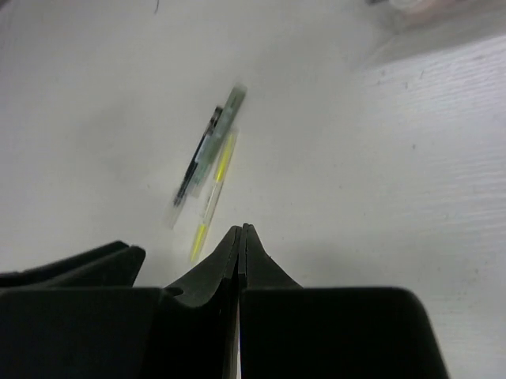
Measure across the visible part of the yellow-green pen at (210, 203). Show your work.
Real size ≈ 14.6 cm
Opposite edges: (192, 262), (234, 129)
Size in pixels = sqrt((234 - 192)^2 + (262 - 129)^2) = 139 px
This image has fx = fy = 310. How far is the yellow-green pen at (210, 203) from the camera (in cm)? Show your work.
Depth = focal length * real size / size in pixels = 310 * 14.6 / 139 = 32.6 cm
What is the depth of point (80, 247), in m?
0.43
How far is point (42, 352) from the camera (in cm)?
3.0
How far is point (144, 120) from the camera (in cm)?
35.4
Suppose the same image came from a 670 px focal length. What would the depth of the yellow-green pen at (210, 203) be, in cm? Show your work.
Depth = focal length * real size / size in pixels = 670 * 14.6 / 139 = 70.4 cm
